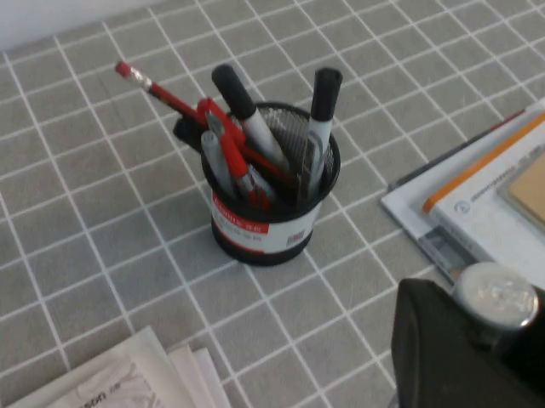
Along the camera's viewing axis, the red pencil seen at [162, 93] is 11 in out.
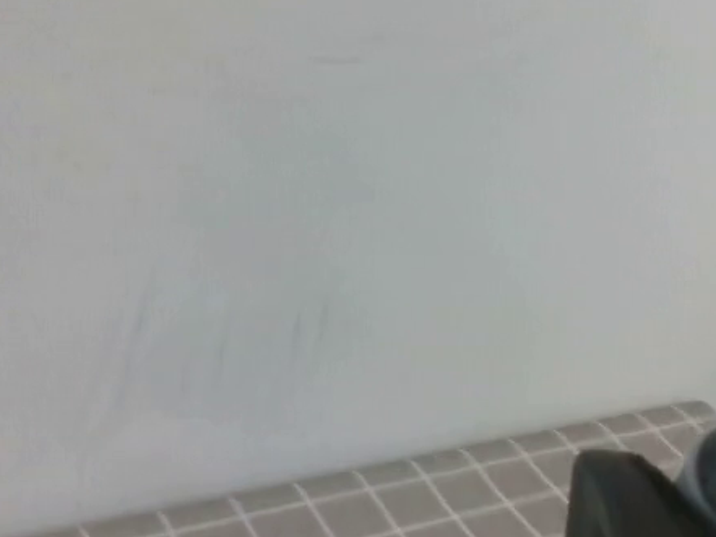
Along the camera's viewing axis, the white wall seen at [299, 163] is 20 in out.
